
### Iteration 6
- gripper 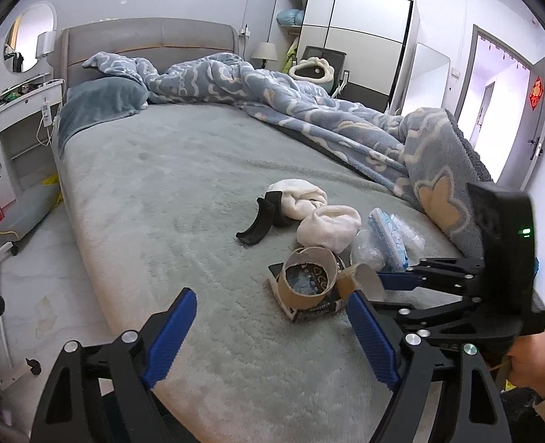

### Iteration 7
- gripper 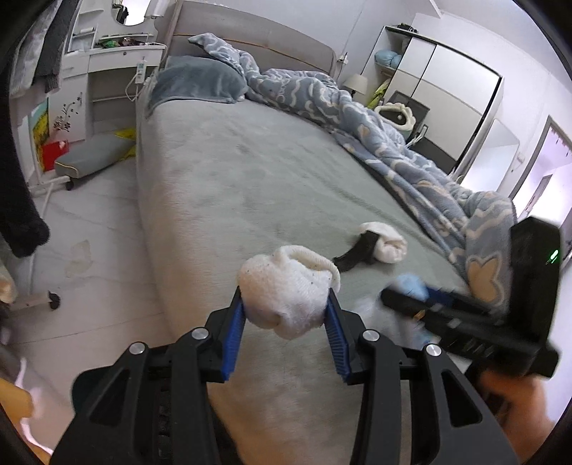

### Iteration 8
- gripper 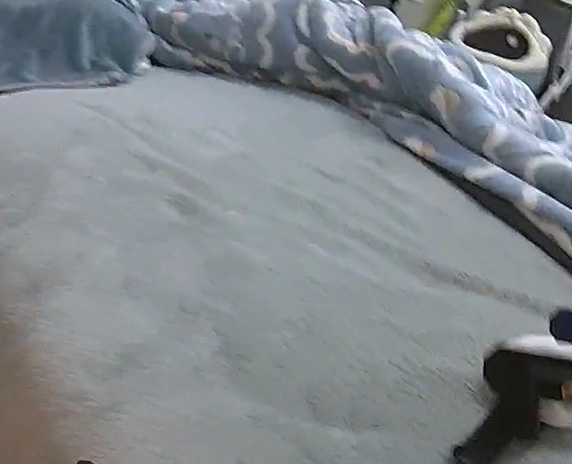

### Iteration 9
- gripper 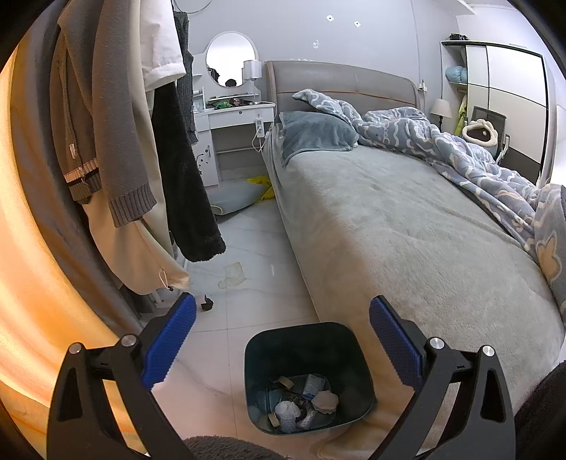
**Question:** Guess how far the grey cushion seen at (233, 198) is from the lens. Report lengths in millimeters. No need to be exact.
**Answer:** around 1371 mm

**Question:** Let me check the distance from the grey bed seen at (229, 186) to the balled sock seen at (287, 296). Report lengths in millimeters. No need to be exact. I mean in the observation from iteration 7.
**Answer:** around 258 mm

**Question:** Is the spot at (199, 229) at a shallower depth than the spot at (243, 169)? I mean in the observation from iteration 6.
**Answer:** yep

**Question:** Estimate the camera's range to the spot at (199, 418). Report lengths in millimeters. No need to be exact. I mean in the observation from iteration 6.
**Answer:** around 119 mm

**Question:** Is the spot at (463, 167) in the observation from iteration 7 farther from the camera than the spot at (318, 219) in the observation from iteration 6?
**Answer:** yep

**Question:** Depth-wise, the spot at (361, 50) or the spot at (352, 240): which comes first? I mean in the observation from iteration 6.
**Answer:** the spot at (352, 240)

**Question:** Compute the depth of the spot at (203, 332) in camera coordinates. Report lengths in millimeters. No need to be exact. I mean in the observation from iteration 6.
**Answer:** around 162 mm

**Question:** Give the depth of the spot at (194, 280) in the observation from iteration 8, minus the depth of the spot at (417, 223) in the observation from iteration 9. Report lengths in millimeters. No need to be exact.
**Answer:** -77 mm

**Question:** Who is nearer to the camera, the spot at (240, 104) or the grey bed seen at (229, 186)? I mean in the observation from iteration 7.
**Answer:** the grey bed seen at (229, 186)

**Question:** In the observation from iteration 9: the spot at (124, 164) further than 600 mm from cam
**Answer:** nope

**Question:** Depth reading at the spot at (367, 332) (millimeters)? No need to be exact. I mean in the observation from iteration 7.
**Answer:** around 75 mm

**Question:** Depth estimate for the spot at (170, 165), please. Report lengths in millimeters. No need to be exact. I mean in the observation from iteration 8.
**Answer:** around 511 mm

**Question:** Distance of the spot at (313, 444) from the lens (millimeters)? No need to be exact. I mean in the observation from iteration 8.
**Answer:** around 238 mm

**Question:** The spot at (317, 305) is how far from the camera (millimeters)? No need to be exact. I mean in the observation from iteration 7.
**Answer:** around 98 mm

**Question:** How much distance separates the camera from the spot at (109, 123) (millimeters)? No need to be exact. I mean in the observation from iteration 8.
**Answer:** around 608 mm

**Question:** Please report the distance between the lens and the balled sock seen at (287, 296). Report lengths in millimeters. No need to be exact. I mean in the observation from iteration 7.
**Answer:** around 92 mm

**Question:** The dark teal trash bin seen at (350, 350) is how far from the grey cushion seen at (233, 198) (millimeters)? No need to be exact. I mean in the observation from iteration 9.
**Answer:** around 1178 mm

